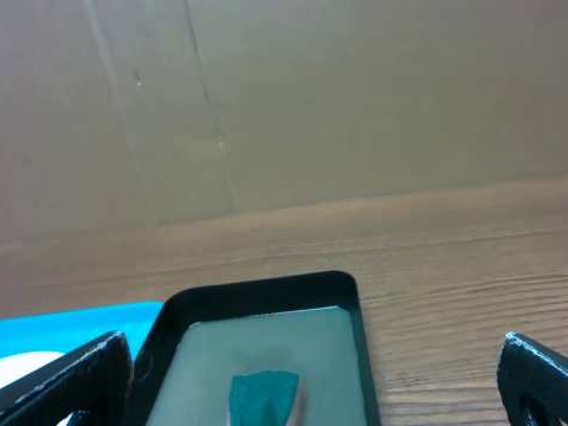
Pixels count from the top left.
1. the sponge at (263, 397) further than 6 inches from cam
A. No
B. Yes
B
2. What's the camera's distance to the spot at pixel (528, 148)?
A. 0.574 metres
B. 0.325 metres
A
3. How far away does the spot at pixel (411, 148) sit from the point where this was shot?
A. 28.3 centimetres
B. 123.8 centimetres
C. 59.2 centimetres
C
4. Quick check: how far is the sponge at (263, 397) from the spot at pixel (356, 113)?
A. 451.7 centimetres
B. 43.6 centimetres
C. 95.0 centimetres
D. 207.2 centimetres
B
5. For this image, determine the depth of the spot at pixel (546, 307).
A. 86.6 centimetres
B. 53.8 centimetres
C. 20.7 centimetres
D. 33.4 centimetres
D
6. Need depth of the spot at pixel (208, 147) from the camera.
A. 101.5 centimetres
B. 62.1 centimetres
B
